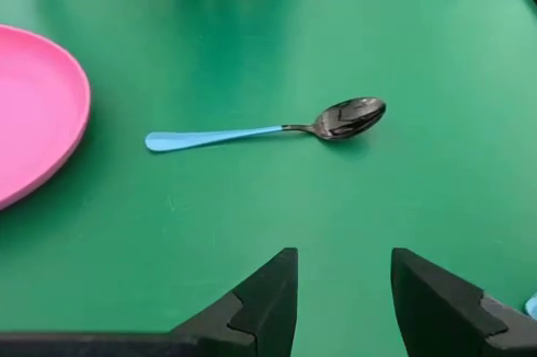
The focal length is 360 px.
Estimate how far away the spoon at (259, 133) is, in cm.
29.7
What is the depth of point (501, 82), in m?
0.397
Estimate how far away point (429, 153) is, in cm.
32.5
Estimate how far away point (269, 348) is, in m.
0.065
